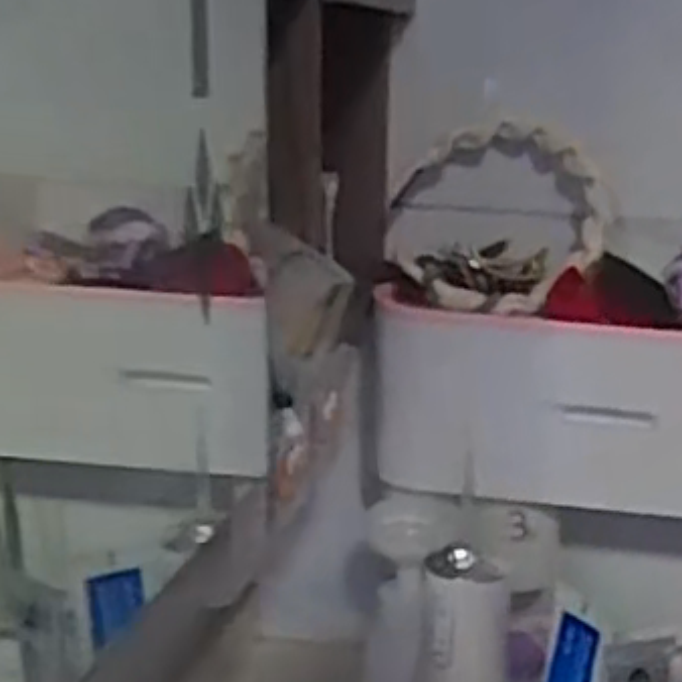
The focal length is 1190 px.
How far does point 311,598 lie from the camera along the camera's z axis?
0.968m

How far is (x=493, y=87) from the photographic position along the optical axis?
3.931 ft

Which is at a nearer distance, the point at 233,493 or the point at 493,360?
the point at 493,360

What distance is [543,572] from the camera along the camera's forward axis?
879 mm

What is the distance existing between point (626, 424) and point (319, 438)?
21.1cm

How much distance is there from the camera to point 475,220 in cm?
89.8

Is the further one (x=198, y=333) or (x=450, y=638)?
(x=198, y=333)

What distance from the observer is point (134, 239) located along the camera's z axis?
0.959 meters

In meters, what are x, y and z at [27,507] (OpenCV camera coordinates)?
(-0.260, 0.140, 1.010)

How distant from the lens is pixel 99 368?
87.6 centimetres

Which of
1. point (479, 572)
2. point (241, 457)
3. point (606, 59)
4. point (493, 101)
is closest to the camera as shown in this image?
point (479, 572)

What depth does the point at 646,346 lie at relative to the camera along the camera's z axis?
2.569ft

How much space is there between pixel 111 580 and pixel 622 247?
1.376 feet

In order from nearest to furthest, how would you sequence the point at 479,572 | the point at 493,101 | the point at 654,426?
the point at 479,572 < the point at 654,426 < the point at 493,101

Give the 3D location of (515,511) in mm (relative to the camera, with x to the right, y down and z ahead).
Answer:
(126, 123, 845)

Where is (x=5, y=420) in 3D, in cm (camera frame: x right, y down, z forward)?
(-25.1, 6.1, 91.9)

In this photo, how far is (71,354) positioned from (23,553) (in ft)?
0.801

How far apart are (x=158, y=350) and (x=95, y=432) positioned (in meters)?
0.089

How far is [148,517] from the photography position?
1036 millimetres

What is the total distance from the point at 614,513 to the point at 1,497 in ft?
1.652

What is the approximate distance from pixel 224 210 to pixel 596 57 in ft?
2.084

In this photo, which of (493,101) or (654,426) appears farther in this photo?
(493,101)

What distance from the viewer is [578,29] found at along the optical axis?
4.372 ft
